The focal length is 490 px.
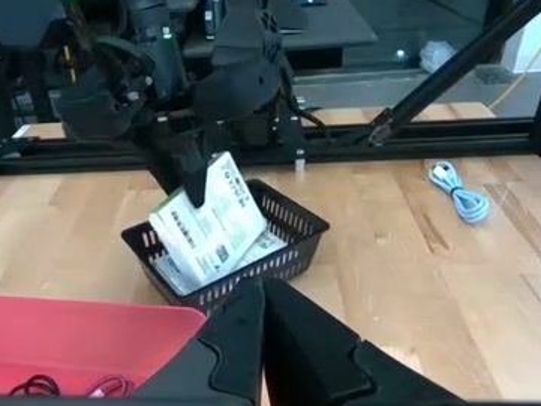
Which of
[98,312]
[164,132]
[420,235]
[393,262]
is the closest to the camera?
[98,312]

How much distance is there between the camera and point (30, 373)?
354mm

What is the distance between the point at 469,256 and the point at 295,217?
0.170 meters

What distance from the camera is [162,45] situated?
13.80 inches

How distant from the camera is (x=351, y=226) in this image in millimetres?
524

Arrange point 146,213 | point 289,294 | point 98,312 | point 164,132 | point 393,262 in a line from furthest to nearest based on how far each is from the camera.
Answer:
point 146,213
point 393,262
point 164,132
point 98,312
point 289,294

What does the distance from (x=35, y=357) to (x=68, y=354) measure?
30mm

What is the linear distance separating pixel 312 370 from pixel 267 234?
0.399m

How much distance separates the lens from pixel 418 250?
1.608 ft

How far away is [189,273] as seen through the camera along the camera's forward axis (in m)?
0.397

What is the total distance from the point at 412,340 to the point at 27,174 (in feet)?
1.722

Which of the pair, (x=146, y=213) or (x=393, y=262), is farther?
(x=146, y=213)

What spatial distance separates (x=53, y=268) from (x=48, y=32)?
0.865 ft

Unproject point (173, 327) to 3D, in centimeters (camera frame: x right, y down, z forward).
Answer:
(-6.9, 8.8, 33.4)

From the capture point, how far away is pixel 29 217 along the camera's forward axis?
54.3 cm

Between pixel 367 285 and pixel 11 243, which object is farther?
pixel 11 243

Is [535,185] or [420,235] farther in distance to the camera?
[535,185]

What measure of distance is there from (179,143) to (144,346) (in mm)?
156

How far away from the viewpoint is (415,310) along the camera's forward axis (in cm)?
42.3

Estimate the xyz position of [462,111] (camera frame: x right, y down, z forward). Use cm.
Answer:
(27.0, -13.0, 73.4)

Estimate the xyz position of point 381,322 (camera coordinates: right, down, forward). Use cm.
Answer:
(9.0, 9.9, 41.0)

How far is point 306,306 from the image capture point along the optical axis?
3.51 inches

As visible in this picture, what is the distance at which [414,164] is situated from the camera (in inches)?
25.04
